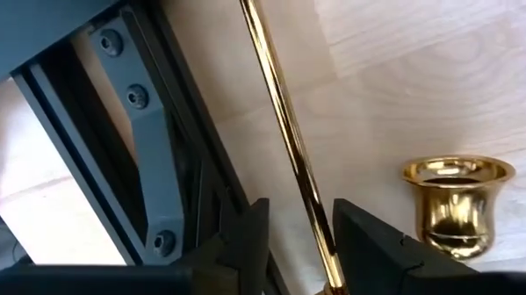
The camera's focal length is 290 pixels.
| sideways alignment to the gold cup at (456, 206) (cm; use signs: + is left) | -5 |
